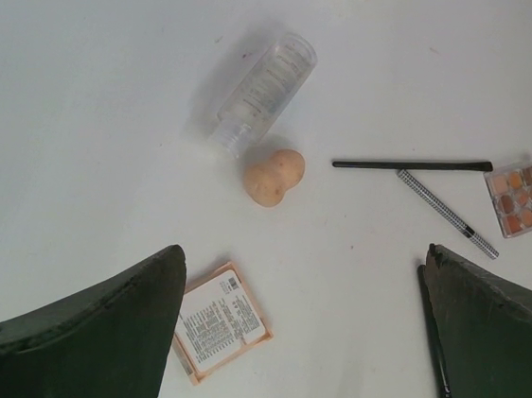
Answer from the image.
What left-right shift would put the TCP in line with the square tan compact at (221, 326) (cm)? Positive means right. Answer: -6.5
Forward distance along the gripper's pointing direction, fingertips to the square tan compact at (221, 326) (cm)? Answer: 4.6
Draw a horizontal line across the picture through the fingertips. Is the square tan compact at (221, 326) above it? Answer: no
